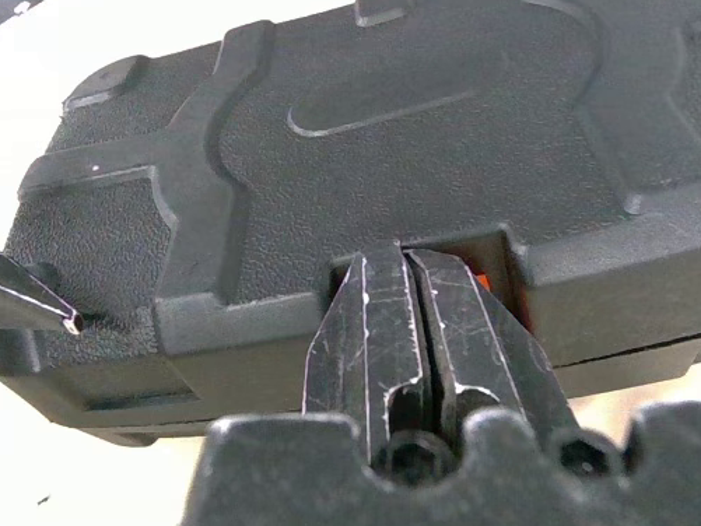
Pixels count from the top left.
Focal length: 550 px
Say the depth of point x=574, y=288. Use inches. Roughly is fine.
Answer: 4
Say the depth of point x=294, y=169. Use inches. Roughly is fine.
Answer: 5
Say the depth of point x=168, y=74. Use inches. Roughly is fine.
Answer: 7
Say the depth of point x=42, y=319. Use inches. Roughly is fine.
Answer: 5
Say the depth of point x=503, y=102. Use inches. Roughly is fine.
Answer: 5
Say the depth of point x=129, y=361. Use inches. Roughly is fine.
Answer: 5
